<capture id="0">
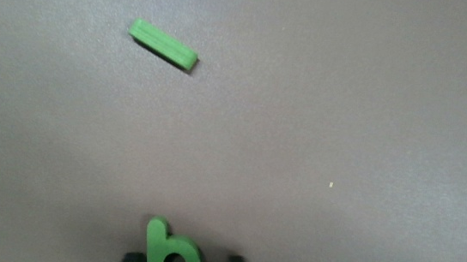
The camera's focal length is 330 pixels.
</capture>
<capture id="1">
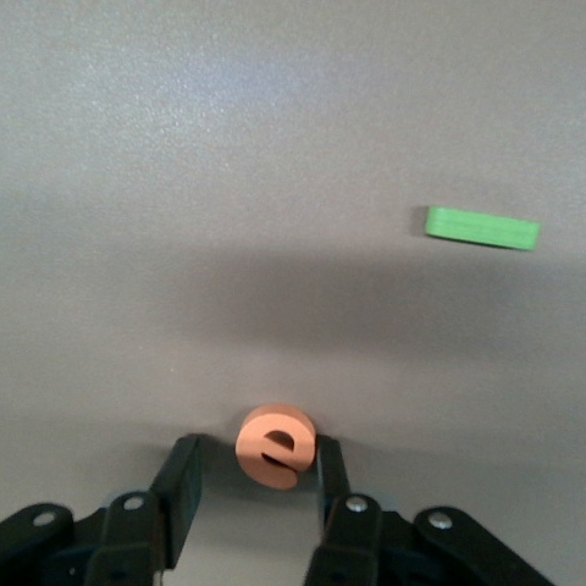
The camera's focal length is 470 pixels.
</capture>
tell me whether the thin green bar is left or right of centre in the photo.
right

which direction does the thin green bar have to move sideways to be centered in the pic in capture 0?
right

